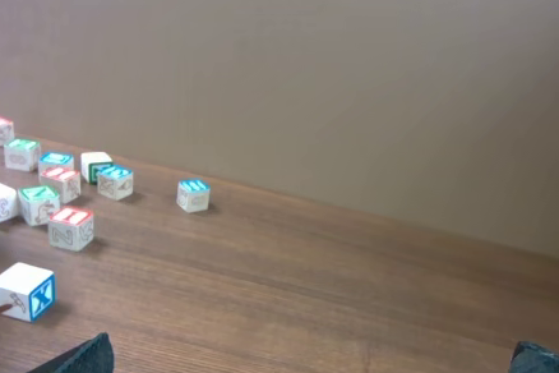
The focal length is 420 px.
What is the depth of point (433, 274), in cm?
52.4
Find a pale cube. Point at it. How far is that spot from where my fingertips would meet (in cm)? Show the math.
Where the fingertips would meet: pixel (310, 361), depth ≈ 9.5 cm
Pale cube: pixel (22, 288), depth ≈ 30.3 cm
Forward = object depth − fingertip depth = 30.3 − 9.5 = 20.8 cm
Right of the fingertips ≈ -21.4 cm
Down from the fingertips ≈ 2.3 cm
Total distance = √(forward² + right² + down²) = √(20.8² + (-21.4)² + 2.3²) = 29.9 cm
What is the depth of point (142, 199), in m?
0.521
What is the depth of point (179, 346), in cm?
32.5
